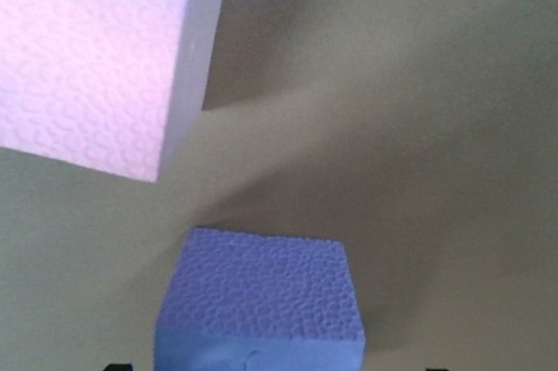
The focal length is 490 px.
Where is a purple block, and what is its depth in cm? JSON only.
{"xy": [257, 369], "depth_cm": 14.2}
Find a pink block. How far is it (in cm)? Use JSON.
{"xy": [52, 26], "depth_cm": 9.6}
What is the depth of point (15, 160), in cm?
17.1
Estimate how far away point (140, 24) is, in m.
0.097
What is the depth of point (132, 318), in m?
0.202
